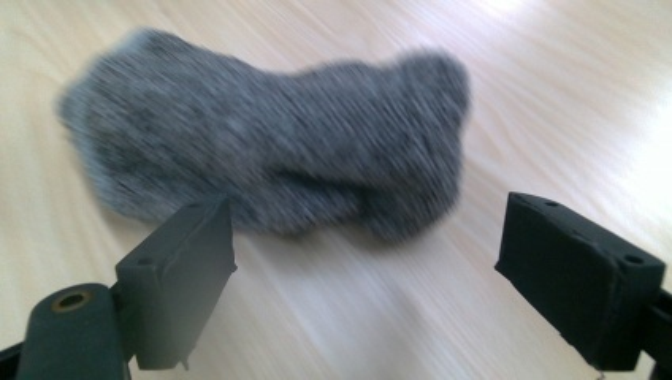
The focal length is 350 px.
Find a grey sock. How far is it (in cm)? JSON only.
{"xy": [325, 143], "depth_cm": 12.6}
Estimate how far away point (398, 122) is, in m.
0.125
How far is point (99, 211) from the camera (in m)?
0.153
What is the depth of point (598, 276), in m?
0.067
